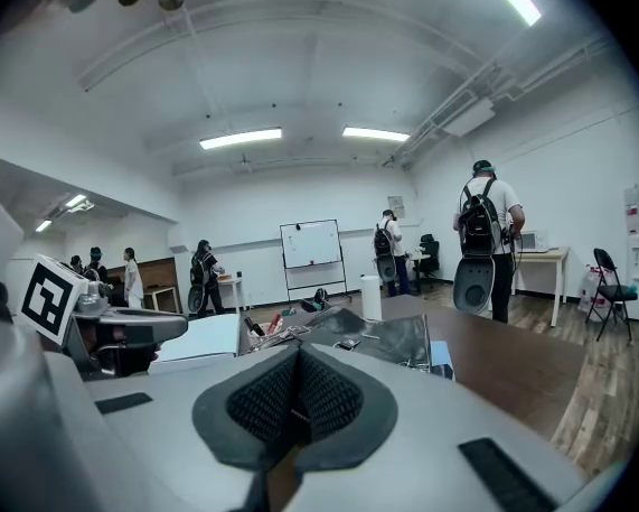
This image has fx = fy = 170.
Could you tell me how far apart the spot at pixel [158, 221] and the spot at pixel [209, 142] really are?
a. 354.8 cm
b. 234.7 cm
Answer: b. 234.7 cm
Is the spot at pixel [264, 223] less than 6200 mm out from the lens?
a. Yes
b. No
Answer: a. Yes
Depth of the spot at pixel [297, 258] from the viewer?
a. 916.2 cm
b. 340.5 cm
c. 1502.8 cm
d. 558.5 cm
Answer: b. 340.5 cm
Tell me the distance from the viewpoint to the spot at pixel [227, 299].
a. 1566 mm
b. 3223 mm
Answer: b. 3223 mm
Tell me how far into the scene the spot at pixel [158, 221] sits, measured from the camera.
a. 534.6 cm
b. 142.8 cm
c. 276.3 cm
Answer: c. 276.3 cm
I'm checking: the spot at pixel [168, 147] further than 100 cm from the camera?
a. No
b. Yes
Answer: b. Yes
